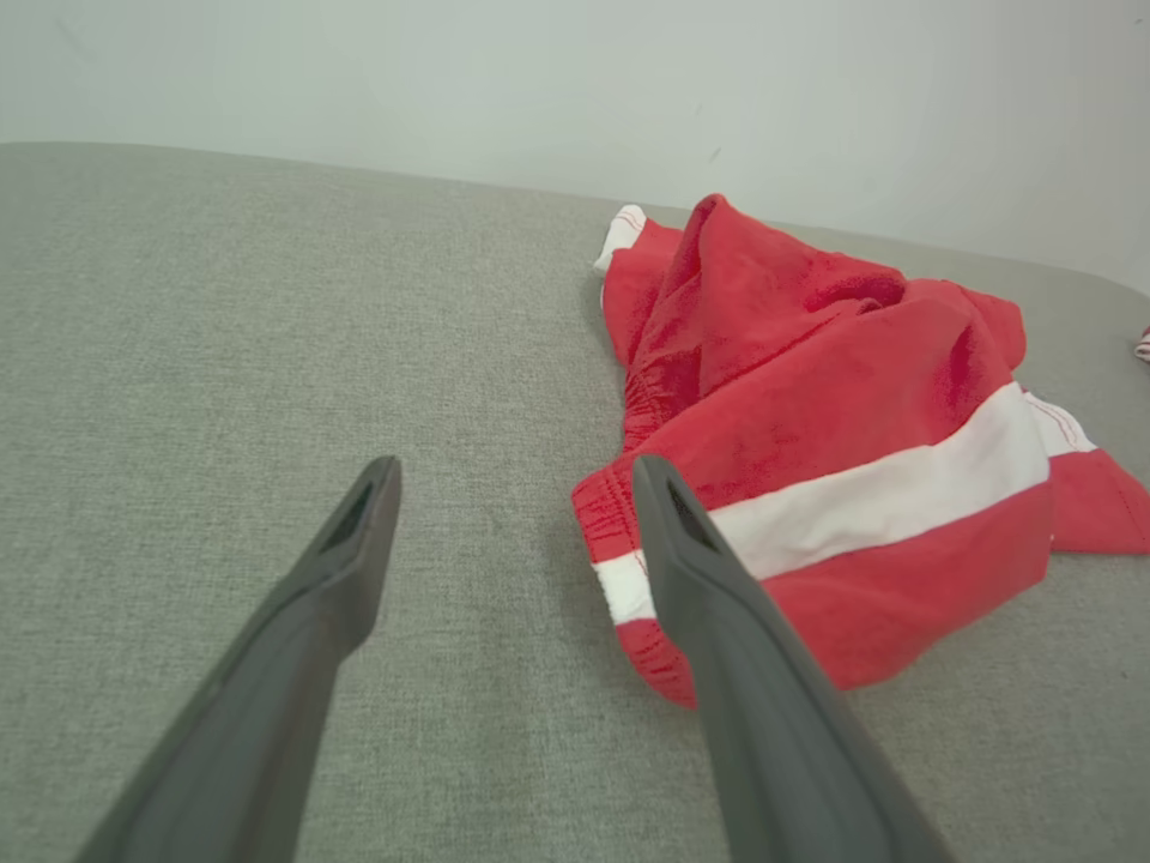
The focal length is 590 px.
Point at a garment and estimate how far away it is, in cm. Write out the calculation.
Location: (890, 477)
Edge pixels: (718, 197), (923, 650)
Size in the image = sqrt((923 - 718)^2 + (650 - 197)^2) = 497 px
Physical size: about 15.5 cm
Distance from the camera = focal length * physical size / size in the image = 590 * 15.5 / 497 = 18.4 cm
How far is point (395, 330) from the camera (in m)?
0.244
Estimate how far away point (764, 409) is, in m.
0.165
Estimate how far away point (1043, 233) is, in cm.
64.7
